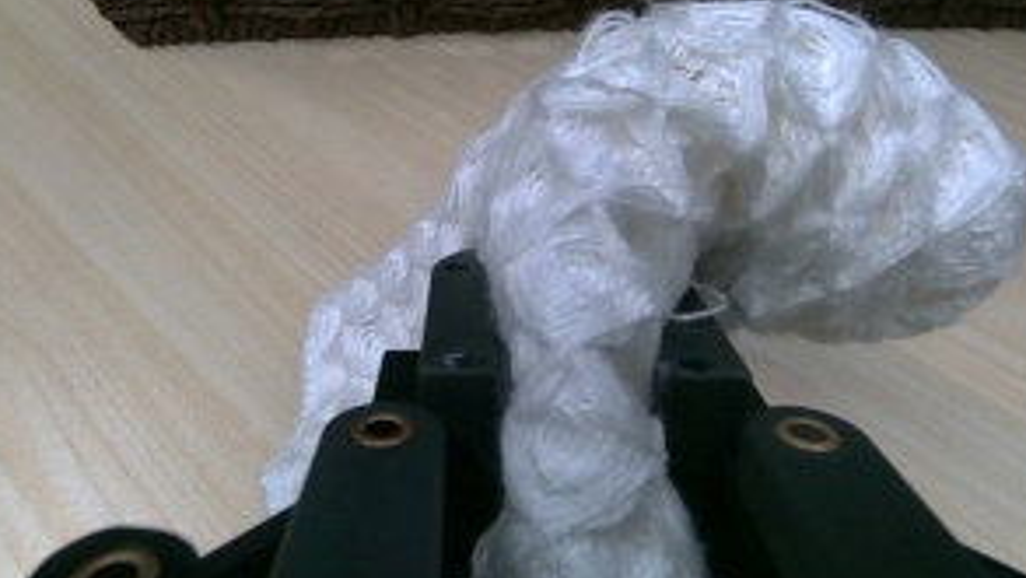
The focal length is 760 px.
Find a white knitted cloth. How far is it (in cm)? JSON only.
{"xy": [747, 155], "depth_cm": 8.4}
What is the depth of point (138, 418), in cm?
15.5
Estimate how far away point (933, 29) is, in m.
0.217
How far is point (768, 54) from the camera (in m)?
0.086
